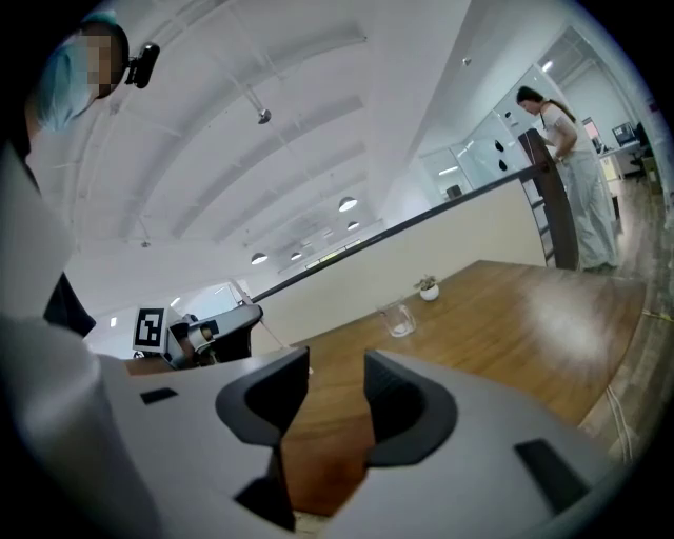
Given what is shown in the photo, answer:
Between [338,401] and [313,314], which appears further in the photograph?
[313,314]

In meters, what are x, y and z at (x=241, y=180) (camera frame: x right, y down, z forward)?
(-2.231, -2.056, 3.010)

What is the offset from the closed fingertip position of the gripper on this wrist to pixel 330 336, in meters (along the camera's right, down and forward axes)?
(-0.031, 0.216, 0.511)

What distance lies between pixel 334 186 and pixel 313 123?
2.38 m

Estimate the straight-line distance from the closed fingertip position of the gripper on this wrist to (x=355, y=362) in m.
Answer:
0.34

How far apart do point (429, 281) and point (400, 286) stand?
15.1 centimetres

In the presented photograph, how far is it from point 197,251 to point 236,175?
288.6 cm

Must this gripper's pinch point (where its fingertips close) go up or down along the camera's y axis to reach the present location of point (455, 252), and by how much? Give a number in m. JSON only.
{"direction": "up", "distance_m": 0.130}

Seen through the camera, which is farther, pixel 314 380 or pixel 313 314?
pixel 313 314

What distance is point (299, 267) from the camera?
21.219 feet

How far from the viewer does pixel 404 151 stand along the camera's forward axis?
2349 millimetres

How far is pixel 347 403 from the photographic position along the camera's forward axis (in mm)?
259

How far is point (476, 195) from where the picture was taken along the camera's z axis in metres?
0.56

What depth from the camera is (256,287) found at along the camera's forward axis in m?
6.41

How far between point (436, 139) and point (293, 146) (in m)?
3.29

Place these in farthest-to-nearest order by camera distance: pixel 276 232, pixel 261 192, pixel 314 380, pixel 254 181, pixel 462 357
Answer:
1. pixel 276 232
2. pixel 261 192
3. pixel 254 181
4. pixel 314 380
5. pixel 462 357

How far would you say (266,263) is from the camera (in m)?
6.52

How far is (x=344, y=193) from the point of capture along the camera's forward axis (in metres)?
5.43

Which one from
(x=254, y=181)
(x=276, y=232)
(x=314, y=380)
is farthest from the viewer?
(x=276, y=232)

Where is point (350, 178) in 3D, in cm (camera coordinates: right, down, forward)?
(35.4, -302.9, 478.8)

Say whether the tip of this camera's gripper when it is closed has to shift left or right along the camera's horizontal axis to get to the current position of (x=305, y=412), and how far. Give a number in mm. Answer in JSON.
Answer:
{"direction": "left", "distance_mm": 65}

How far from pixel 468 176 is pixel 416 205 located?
147.5 centimetres

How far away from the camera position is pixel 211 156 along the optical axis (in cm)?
215.9

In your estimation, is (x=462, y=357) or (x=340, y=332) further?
(x=340, y=332)

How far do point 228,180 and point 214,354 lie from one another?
4146 mm

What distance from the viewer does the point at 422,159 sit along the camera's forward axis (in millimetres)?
3006

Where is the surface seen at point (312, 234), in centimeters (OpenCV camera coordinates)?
(-109.7, -146.4, 627.3)
